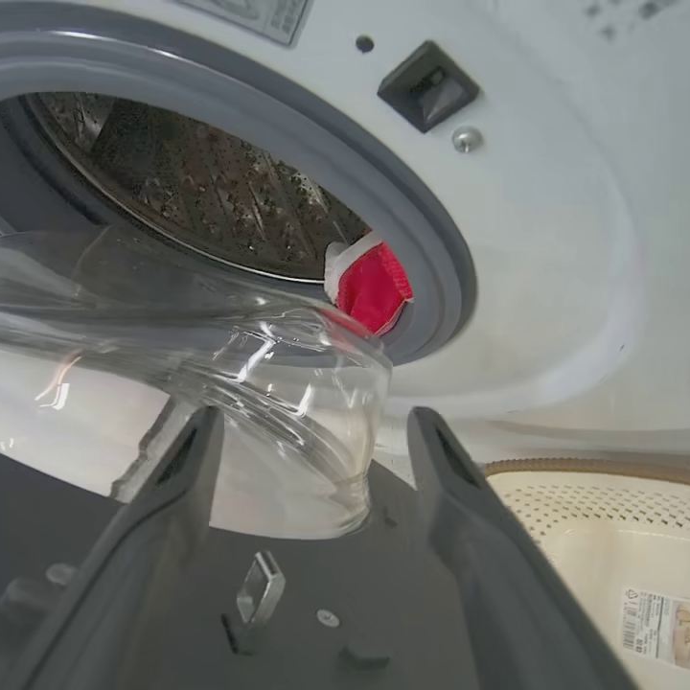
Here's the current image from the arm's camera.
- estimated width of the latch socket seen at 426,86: 2 centimeters
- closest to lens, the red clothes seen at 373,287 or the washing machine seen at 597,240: The washing machine
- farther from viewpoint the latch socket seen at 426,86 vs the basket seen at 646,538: The basket
